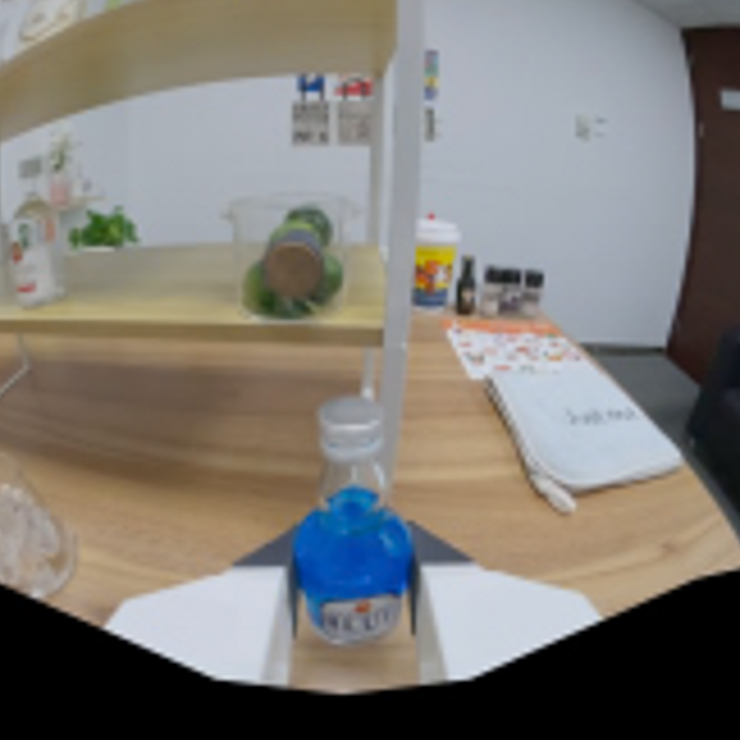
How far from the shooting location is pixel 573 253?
202.7 cm

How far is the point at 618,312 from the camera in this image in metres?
2.223

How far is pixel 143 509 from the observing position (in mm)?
259

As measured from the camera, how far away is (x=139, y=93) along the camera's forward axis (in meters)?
0.261

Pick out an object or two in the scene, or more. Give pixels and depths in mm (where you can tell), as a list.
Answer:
- shelf (175,38): 149 mm
- blue syrup bottle (354,564): 97 mm
- ice-filled glass (25,536)

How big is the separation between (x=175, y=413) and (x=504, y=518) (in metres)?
0.321

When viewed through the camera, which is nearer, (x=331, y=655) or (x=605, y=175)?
(x=331, y=655)

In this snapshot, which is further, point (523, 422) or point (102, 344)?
point (102, 344)

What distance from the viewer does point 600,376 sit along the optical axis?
45.1 centimetres

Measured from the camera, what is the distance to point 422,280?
24.47 inches

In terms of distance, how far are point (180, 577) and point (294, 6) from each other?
0.340 metres

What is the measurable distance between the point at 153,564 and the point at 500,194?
6.948 ft

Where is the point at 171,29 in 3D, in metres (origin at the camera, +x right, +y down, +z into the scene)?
(-0.105, -0.182, 0.133)

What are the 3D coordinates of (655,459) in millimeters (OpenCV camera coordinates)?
(279, 93, 306)

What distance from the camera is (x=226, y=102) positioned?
1.563 m

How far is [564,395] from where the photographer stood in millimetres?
404

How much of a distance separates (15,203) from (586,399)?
1.713 meters

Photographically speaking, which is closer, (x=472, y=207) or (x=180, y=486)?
(x=180, y=486)
